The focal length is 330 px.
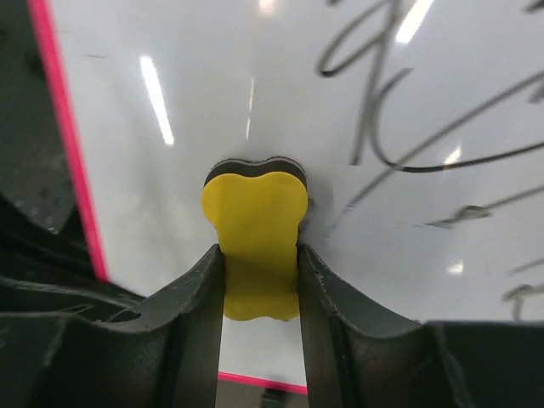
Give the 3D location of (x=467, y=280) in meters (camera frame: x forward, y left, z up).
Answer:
(0.158, -0.094, -0.035)

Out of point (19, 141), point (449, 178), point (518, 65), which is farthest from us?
point (19, 141)

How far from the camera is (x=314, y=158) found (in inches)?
5.32

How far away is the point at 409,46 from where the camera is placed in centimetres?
11.0

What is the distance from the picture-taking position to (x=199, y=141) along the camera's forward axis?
14.0cm

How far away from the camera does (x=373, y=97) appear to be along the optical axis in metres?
0.120

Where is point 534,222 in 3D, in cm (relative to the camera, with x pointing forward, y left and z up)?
(14.0, -11.2, -0.7)

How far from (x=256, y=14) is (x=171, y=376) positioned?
10.9cm

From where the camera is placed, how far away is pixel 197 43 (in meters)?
0.119

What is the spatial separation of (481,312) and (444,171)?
8.2 cm

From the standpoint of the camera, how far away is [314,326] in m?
0.097

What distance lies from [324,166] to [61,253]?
0.474 ft

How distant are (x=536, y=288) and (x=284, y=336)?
12.7 cm

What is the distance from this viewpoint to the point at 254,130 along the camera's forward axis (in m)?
0.133

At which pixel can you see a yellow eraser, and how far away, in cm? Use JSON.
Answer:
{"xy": [255, 204], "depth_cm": 12.0}

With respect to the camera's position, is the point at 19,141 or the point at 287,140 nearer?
the point at 287,140

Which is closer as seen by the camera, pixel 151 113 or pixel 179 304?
pixel 179 304

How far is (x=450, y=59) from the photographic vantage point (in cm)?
11.0
